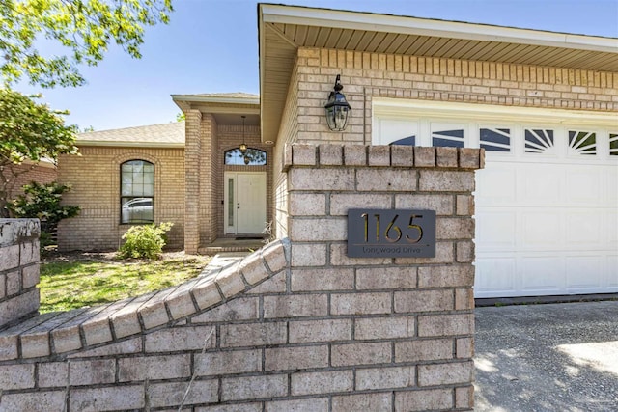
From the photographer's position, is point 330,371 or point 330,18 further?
point 330,18

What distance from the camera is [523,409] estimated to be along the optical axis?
178 centimetres

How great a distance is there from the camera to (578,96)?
12.2ft

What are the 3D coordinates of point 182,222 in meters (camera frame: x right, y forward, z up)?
(-3.85, 9.22, -0.50)

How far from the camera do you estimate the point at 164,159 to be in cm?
919

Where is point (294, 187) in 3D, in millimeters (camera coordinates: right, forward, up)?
(-61, 1321, 80)

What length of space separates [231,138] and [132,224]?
3.97 m

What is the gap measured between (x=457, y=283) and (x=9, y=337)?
1.88m

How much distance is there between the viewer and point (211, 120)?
8.39m

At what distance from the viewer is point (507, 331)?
2.89 m

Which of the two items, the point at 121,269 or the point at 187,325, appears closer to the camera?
the point at 187,325

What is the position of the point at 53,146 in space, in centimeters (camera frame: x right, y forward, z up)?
(-634, 749, 149)

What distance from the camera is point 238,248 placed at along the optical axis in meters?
7.68

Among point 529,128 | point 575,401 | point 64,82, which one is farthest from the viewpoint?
point 64,82

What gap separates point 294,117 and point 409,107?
4.55ft

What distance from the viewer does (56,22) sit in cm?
654

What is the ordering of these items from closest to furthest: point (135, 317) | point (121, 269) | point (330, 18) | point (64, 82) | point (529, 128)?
point (135, 317), point (330, 18), point (529, 128), point (121, 269), point (64, 82)

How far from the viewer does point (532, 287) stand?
13.0 feet

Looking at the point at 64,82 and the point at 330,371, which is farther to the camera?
the point at 64,82

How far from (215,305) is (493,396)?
187cm

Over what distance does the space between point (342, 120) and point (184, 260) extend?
5624 millimetres

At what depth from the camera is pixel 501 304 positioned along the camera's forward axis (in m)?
3.68

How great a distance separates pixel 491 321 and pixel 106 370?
3.39m
